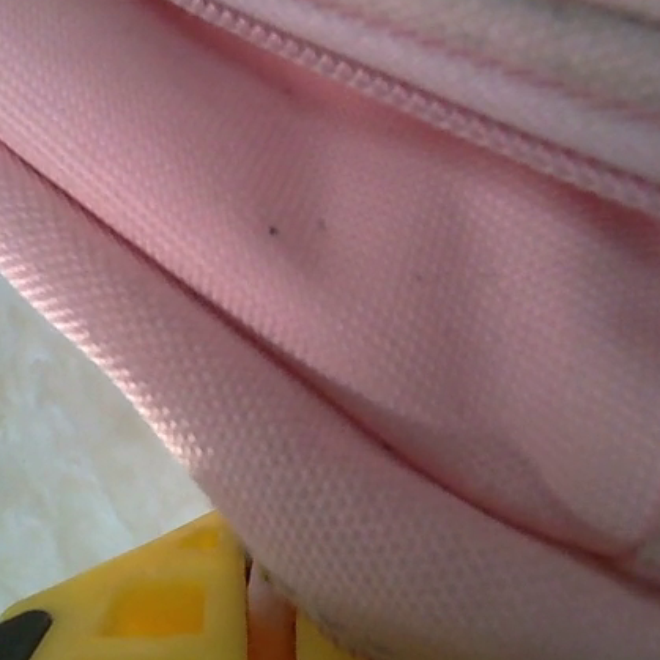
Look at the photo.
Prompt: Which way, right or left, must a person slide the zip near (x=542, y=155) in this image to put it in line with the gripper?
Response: left

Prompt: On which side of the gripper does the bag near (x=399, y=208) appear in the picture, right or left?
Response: right

